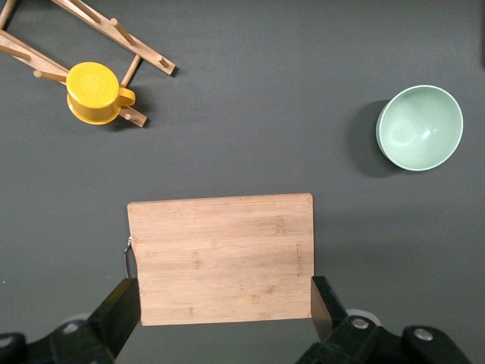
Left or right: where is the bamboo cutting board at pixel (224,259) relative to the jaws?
Left, judging by the image.
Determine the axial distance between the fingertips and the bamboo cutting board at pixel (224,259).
Roughly 36.7 cm.
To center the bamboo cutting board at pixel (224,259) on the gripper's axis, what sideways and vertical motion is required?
Shift 2.7 cm to the left and 10.7 cm down.
